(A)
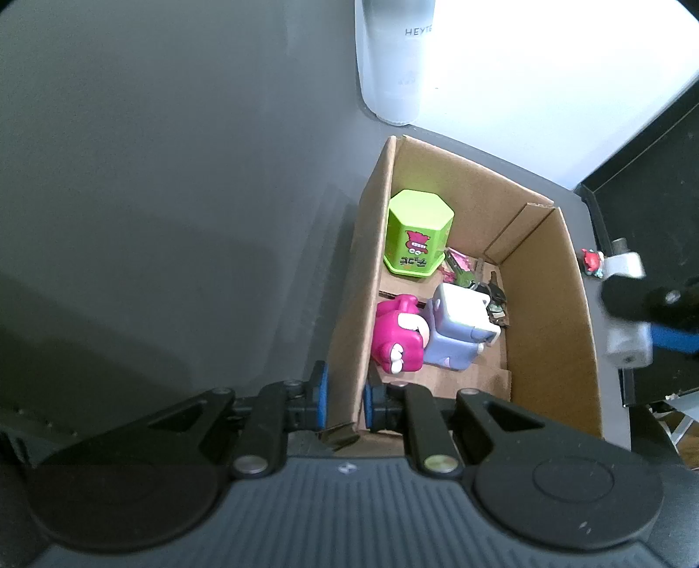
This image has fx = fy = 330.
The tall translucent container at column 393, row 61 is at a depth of 0.29m.
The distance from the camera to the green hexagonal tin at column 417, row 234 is 0.24m.
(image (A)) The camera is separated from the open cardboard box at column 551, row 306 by 0.22m.
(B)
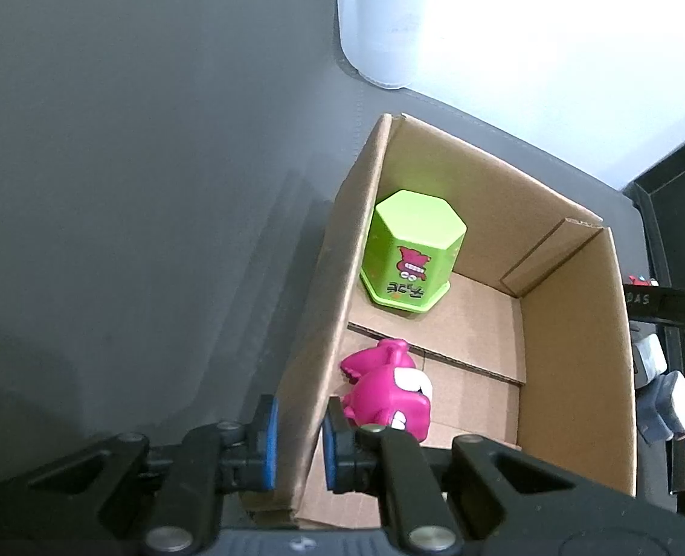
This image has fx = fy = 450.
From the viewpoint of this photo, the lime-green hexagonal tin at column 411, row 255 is 0.24m away.
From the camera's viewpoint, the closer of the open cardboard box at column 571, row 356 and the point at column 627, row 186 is the open cardboard box at column 571, row 356.
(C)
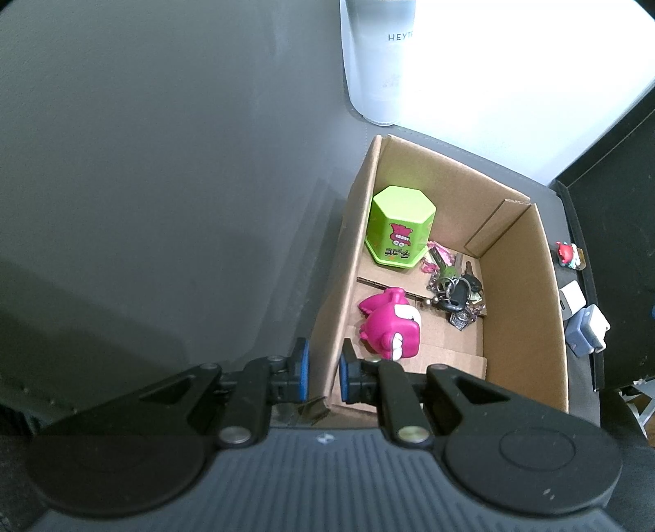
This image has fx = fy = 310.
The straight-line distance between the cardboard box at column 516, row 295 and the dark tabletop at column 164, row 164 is 0.26m.
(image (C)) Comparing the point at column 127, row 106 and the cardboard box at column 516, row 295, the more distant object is the cardboard box at column 516, row 295.
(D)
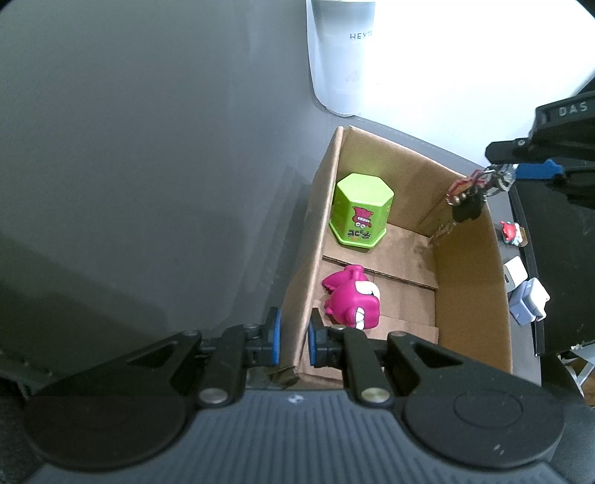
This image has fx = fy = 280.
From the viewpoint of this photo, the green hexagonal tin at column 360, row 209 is 0.24m away.
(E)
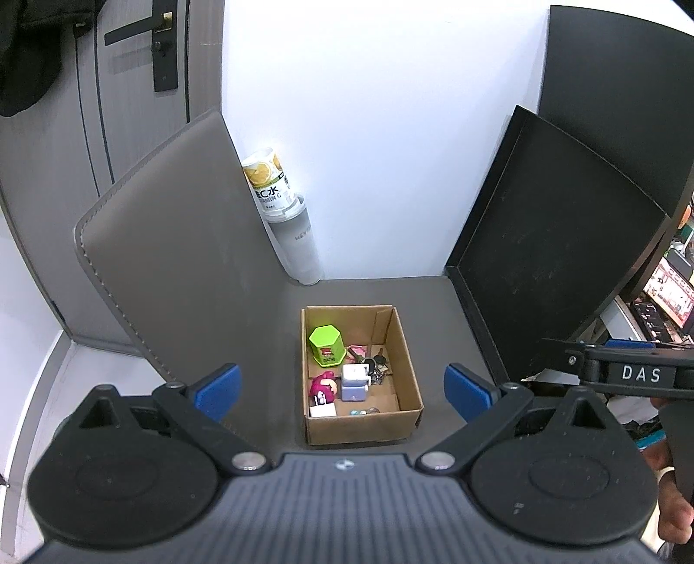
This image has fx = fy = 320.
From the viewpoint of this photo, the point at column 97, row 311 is 0.87m away.
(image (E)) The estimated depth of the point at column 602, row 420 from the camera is 0.06m.
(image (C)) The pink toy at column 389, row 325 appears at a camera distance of 0.20m.
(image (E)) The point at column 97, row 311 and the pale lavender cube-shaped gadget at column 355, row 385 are 0.91m apart.
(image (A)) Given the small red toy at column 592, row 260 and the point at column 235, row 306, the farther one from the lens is the small red toy at column 592, row 260.
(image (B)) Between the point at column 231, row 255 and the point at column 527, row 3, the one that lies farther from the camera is the point at column 527, row 3.
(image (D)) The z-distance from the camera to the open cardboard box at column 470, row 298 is 0.21m.
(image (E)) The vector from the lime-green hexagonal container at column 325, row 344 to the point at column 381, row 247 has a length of 0.27m.
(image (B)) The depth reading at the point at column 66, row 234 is 0.10m.
